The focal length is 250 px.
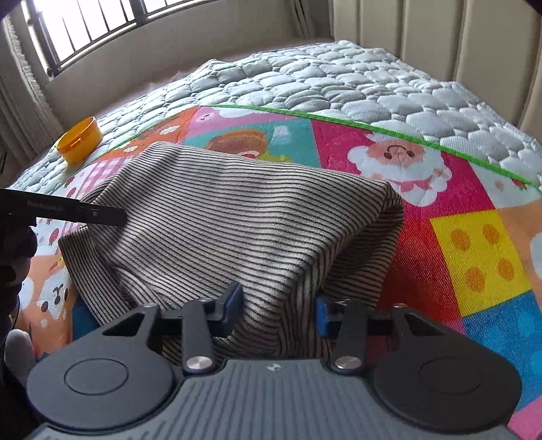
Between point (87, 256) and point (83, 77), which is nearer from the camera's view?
point (87, 256)

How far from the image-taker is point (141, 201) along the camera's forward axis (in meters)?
0.172

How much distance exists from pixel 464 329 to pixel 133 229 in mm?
261

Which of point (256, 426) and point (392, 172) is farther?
point (392, 172)

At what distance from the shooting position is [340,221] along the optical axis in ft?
0.413

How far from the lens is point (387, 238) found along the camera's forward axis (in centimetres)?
14.0

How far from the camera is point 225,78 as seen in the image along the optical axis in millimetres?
529

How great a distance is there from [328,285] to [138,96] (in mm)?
1308

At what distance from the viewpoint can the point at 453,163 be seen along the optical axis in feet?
0.781

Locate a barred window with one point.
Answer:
(102, 27)

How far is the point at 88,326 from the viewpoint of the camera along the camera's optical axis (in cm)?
18.0

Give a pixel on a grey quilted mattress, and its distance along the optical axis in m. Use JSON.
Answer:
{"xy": [339, 81], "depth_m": 0.413}

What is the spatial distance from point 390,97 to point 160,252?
415 mm

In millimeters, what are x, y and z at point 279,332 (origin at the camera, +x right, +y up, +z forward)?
(3, -50, 115)

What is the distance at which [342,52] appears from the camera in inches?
22.08

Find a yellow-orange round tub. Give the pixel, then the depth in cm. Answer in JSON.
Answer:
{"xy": [79, 139], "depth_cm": 40.1}

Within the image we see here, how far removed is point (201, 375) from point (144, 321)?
34mm

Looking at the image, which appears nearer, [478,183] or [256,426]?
[256,426]

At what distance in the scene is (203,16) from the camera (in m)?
1.045

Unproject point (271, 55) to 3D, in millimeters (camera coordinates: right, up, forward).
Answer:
(-6, 478, 580)
